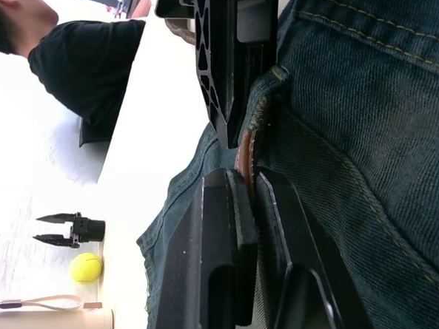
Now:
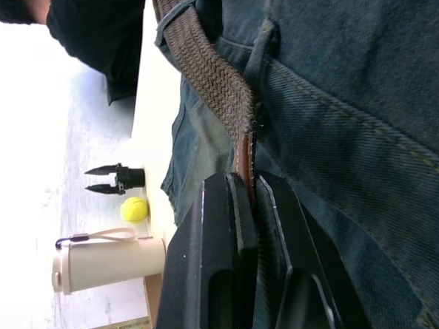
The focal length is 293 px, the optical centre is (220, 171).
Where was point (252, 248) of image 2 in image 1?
on the gripper
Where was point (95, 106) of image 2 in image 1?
[65, 145]
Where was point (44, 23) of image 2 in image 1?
[25, 56]
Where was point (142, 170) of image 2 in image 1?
[103, 223]
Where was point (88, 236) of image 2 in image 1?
[21, 303]
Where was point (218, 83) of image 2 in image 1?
hidden
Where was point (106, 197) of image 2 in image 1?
[56, 250]
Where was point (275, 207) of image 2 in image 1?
on the gripper
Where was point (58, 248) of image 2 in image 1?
out of view
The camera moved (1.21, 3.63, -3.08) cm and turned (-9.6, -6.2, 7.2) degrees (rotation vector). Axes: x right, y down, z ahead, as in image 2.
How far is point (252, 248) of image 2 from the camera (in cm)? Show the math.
In image 1: it moves with the camera, so can't triangulate
Depth ~ 6.3 cm
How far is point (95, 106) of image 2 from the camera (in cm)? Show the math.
In image 1: (65, 145)
Lens distortion: small
Without the rotation = (65, 145) rotated by (9.6, 6.2, -7.2) degrees = (96, 114)
Parallax in y = 114 - 106 = 8 px, too small to triangulate
Depth ~ 95.2 cm
